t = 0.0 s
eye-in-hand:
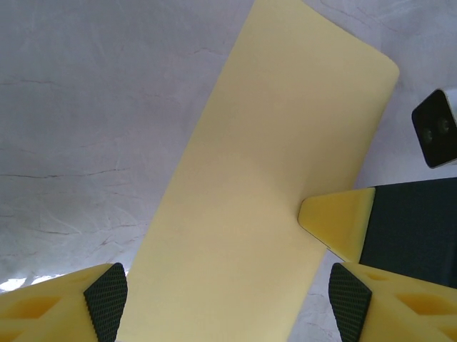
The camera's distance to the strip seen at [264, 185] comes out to 6.6 inches.
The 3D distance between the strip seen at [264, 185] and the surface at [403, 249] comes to 3.1 inches.
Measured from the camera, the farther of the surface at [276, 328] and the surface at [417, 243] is the surface at [276, 328].
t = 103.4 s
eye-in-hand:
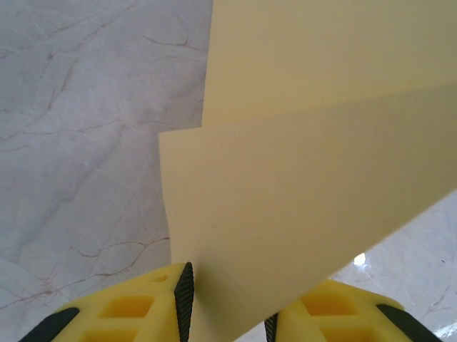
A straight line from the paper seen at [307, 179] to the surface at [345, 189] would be 0.4 inches long.
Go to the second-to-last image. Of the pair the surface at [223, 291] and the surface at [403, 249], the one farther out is the surface at [223, 291].
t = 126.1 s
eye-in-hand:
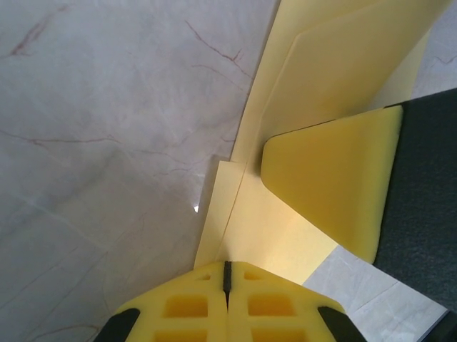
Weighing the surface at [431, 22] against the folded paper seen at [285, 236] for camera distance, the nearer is the folded paper seen at [285, 236].
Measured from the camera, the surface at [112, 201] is 2.6 inches away.
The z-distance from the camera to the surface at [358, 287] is 6.2 inches.
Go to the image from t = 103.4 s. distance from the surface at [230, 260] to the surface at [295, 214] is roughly 1.0 inches
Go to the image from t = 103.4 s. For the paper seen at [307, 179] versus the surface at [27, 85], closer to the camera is the paper seen at [307, 179].
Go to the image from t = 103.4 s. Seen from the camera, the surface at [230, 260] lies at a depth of 3.3 inches.
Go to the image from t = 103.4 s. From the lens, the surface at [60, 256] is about 4.2 inches away.
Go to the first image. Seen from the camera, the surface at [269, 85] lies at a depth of 6.1 inches.
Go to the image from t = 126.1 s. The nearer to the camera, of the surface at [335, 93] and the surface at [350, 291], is the surface at [335, 93].
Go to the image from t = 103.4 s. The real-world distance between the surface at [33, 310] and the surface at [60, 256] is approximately 0.9 inches.
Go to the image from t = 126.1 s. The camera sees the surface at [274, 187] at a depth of 3.2 inches.
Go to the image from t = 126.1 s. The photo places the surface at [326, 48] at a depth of 3.8 inches.
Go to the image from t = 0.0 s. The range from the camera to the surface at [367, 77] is 8.0 inches.
